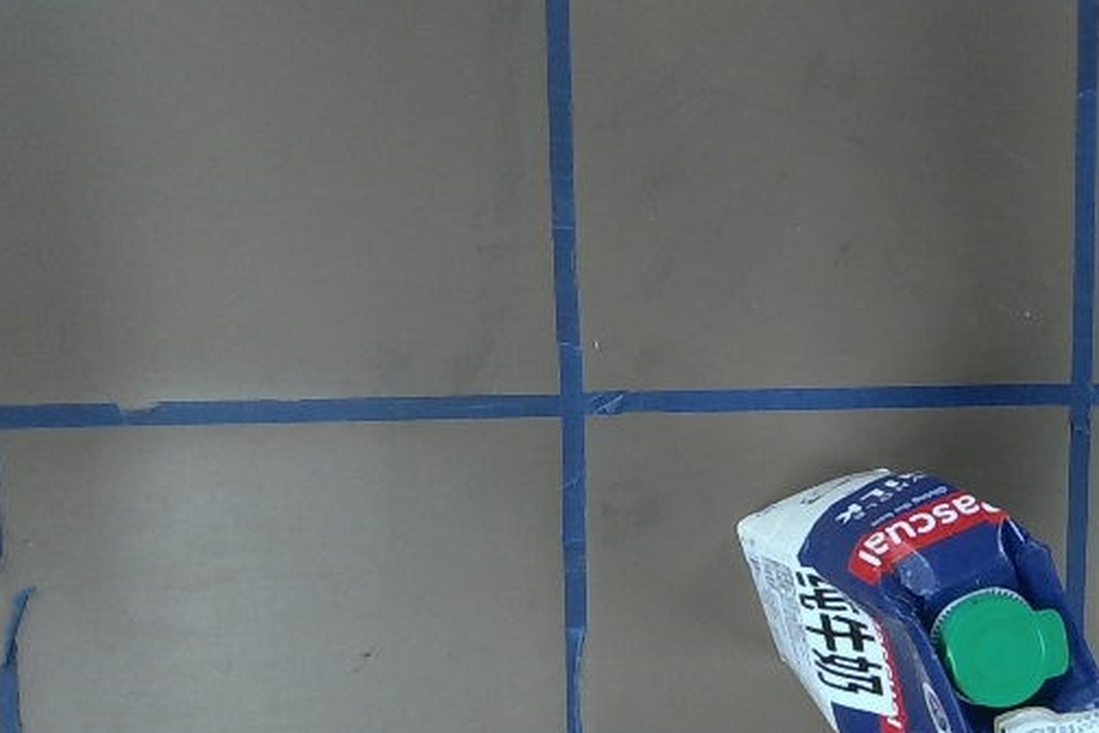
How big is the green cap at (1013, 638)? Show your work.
Real size: about 3.4 cm
Opposite edges: (951, 670), (1059, 616)
Size in pixels = sqrt((1059 - 951)^2 + (670 - 616)^2) = 121 px
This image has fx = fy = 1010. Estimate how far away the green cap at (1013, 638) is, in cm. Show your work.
Depth = focal length * real size / size in pixels = 1010 * 3.4 / 121 = 28.4 cm
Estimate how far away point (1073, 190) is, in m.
0.465
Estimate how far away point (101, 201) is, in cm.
41.9
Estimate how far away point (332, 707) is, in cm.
45.5
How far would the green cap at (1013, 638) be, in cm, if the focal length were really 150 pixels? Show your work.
Depth = focal length * real size / size in pixels = 150 * 3.4 / 121 = 4.2 cm
